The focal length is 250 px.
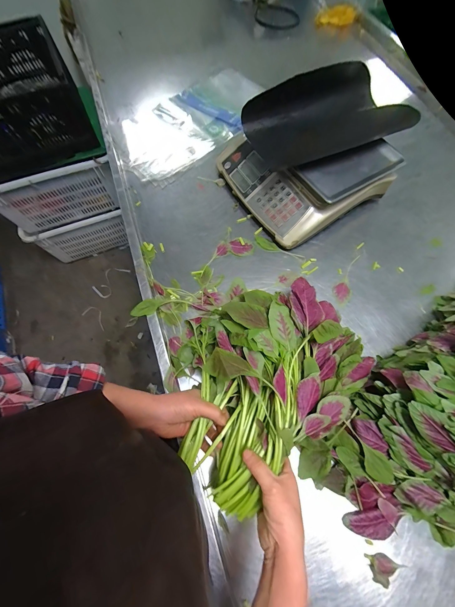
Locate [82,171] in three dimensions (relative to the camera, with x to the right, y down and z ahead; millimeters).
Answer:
(-579, -529, 984)

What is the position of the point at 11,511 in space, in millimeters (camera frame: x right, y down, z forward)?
(-127, 122, 144)

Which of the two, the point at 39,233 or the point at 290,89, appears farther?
the point at 39,233

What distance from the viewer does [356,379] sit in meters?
0.468

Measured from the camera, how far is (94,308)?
1.298m

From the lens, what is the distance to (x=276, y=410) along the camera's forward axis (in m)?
0.363

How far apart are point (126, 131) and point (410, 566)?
115.3cm

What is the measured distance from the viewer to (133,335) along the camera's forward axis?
127.8 cm

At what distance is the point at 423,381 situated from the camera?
38.1 cm

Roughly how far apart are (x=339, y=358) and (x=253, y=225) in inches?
15.13

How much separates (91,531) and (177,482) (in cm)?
7.9

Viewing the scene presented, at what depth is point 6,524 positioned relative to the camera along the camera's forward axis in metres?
0.139

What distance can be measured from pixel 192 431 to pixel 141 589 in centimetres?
20.1

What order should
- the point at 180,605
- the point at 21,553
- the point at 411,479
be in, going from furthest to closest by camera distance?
1. the point at 411,479
2. the point at 180,605
3. the point at 21,553

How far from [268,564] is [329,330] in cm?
31.8

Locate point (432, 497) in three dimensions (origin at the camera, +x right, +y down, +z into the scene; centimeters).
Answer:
(31.6, 29.9, 37.9)

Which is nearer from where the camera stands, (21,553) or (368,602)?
(21,553)

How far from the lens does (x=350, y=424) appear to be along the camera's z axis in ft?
1.423

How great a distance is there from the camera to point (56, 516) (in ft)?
0.513

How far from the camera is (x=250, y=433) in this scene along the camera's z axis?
1.230 ft

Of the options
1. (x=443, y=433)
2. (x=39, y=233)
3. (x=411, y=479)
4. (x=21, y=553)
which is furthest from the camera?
(x=39, y=233)

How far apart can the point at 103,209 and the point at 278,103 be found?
0.951m

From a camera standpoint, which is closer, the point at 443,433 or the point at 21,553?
the point at 21,553
